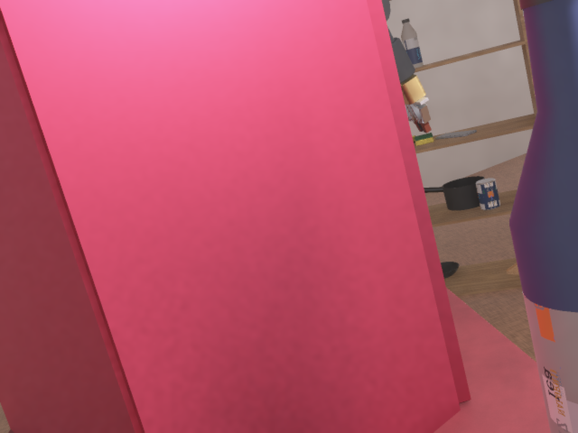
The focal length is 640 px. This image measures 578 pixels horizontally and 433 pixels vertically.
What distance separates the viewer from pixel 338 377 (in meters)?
0.427

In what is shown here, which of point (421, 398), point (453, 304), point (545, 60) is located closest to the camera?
point (545, 60)

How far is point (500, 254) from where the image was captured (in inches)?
111.31

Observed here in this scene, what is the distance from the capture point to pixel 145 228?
34.3 cm

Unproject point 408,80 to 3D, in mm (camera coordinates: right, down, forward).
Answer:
(207, -235, 1103)

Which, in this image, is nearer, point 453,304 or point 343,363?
point 343,363

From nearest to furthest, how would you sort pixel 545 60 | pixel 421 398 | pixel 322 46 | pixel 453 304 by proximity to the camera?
pixel 545 60 → pixel 322 46 → pixel 421 398 → pixel 453 304

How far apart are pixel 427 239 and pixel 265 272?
152 millimetres

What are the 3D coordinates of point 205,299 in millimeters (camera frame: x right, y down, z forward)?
(-48, 47, 365)

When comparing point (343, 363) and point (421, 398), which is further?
point (421, 398)

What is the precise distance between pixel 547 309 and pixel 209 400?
0.190 metres

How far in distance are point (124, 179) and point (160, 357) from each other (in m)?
0.098

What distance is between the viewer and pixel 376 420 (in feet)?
1.471

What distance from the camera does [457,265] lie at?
2.717 metres

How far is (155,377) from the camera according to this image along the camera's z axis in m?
0.346

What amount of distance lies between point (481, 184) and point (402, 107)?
2059mm

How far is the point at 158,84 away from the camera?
34.8 cm

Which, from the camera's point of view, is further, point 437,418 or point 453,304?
point 453,304

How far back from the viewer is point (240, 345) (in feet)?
1.246

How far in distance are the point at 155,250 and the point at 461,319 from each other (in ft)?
1.374

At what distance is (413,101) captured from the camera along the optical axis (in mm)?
1111

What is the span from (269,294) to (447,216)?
221.7 centimetres

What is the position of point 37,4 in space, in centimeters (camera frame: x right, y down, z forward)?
(-12.2, -10.2, 30.9)
